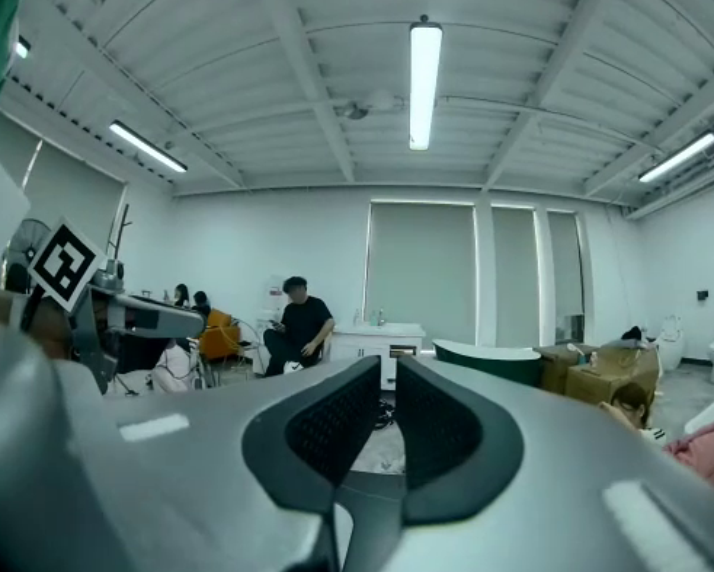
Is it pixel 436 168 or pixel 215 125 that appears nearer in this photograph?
pixel 215 125

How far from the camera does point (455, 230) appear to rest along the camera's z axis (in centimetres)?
273.4

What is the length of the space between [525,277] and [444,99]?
248.9 cm

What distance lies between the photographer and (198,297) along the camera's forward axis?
307.4cm

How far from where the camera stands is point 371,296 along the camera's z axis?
291.0 centimetres

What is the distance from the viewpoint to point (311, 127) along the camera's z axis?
6.452 ft

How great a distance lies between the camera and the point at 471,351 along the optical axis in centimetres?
215.9

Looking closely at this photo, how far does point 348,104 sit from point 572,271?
3581 millimetres

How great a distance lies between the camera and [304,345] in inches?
86.76

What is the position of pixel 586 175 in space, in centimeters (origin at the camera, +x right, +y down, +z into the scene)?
(313.0, -140.7, 181.2)

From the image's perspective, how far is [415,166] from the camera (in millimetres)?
2517

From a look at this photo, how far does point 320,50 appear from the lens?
1065 mm

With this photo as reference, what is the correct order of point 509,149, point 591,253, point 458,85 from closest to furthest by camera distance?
point 458,85, point 509,149, point 591,253

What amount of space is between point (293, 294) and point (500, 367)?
2.200m

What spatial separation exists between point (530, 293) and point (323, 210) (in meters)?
3.132

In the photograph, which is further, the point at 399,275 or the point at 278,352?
the point at 399,275

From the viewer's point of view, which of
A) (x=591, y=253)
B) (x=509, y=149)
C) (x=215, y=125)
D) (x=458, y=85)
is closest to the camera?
(x=458, y=85)

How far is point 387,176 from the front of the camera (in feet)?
8.654

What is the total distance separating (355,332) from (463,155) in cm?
238.6

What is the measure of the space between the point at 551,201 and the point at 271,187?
4.246 metres

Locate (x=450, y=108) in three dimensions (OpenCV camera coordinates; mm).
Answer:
(804, -1583, 1478)

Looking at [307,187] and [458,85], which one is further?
[307,187]

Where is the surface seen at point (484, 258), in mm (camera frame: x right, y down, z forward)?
(1648, -321, 2548)
